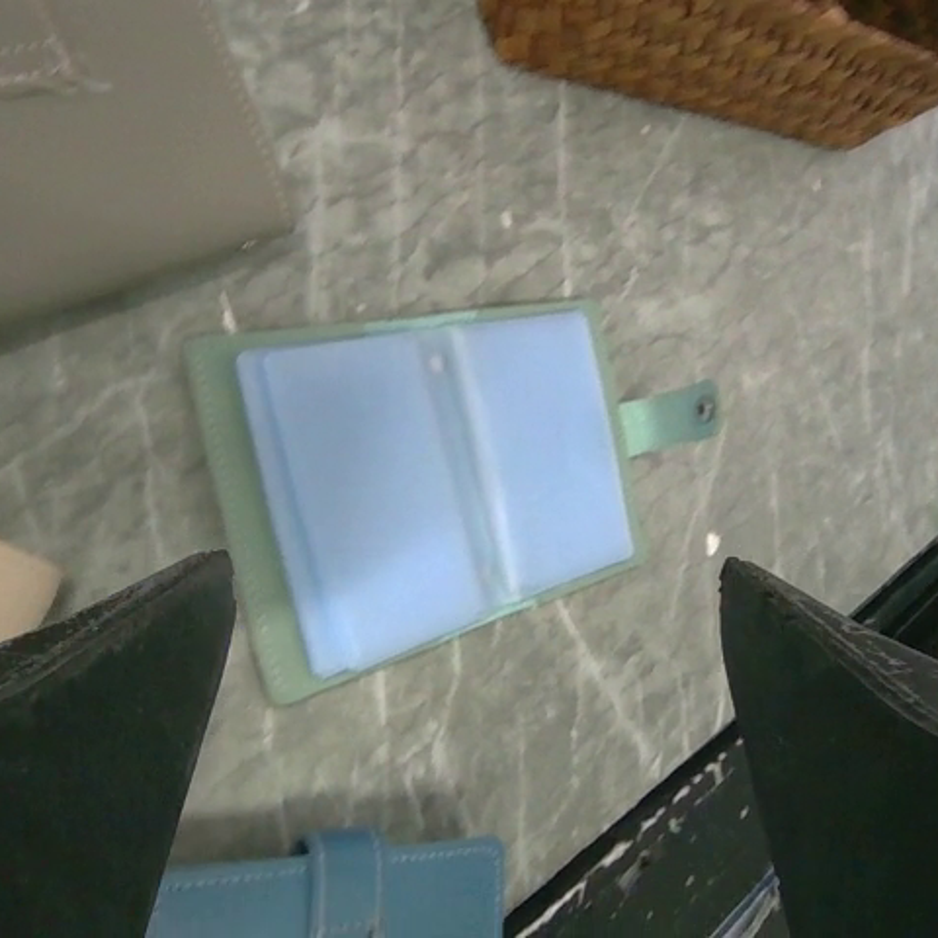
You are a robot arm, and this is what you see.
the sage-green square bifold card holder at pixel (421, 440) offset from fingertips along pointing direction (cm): 9.8
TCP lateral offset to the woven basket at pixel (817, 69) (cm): right by 13.6
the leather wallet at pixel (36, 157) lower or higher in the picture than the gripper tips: higher
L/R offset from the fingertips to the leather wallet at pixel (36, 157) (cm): left by 10.5
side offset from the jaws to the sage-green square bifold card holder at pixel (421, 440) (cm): left by 2.3
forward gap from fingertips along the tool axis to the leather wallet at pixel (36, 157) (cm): 9.9
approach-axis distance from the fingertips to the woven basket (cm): 28.0
